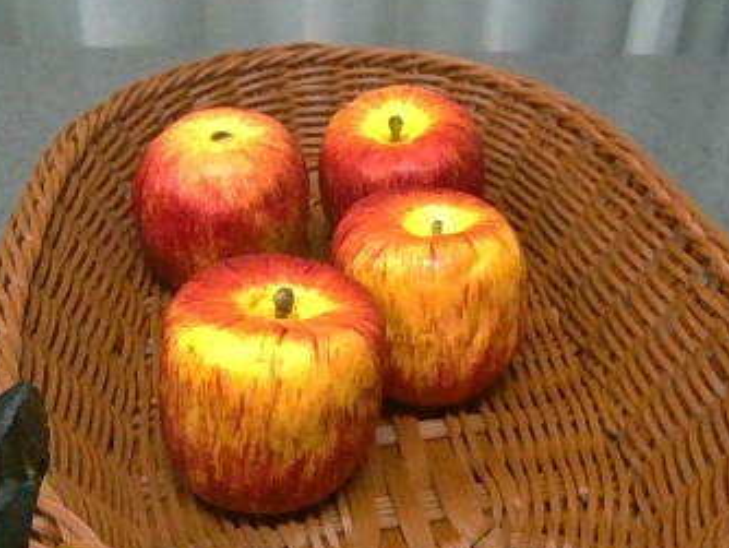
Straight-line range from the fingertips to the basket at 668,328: 0.215 metres.
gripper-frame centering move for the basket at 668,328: 0.108 metres right and 0.109 metres down.
